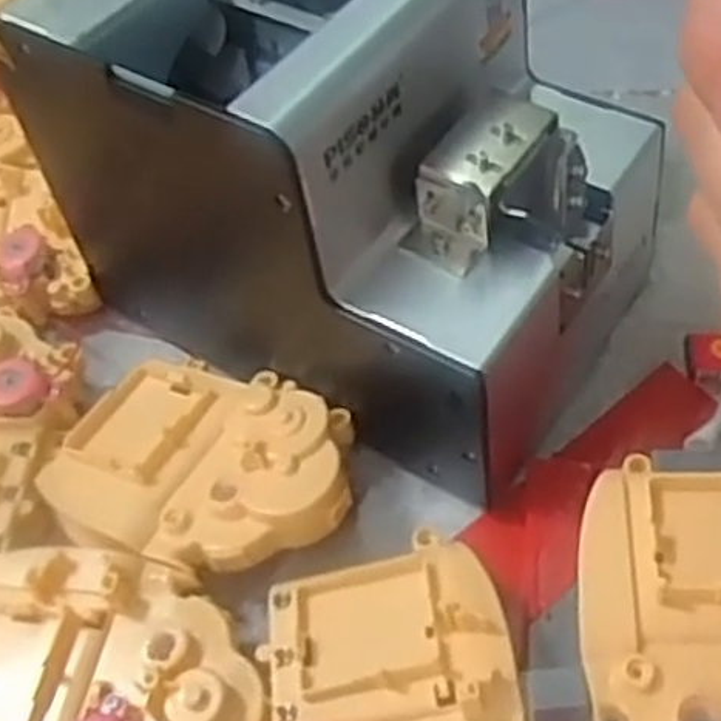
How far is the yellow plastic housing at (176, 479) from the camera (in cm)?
34.2
